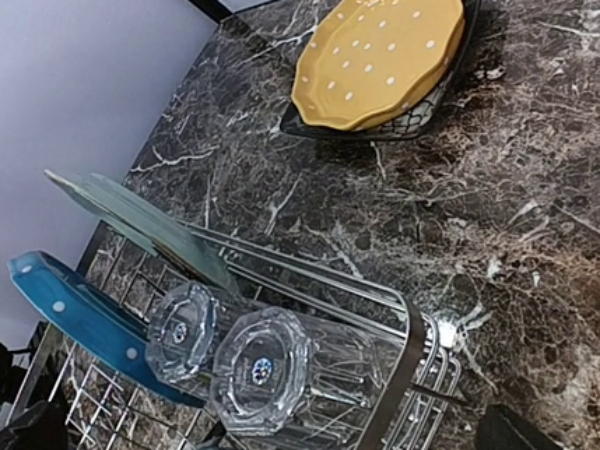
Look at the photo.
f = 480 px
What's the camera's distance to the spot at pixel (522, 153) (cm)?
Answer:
30.6 centimetres
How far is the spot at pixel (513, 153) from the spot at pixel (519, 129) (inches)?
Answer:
0.8 inches
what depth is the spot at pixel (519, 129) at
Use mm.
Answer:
315 millimetres
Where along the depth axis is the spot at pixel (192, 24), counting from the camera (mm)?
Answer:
897 millimetres
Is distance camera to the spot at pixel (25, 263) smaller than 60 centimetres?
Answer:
Yes
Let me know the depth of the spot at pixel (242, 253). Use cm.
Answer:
46.7 centimetres
